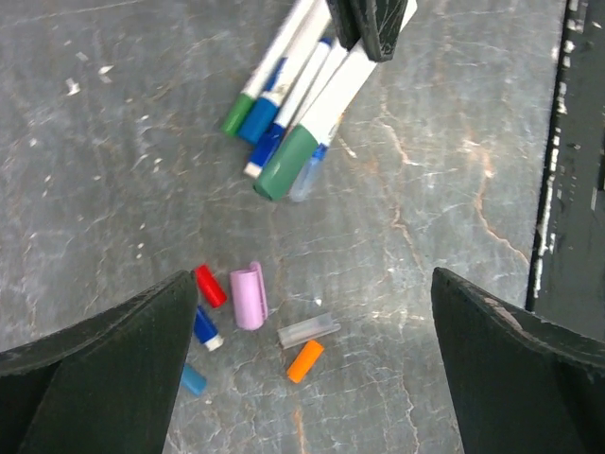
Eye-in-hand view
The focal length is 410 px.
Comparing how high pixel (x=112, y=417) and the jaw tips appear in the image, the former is lower.
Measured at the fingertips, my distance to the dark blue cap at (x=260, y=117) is 16.5 centimeters.
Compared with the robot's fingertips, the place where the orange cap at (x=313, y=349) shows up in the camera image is lower.
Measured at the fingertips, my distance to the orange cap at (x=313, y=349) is 15.9 centimeters.
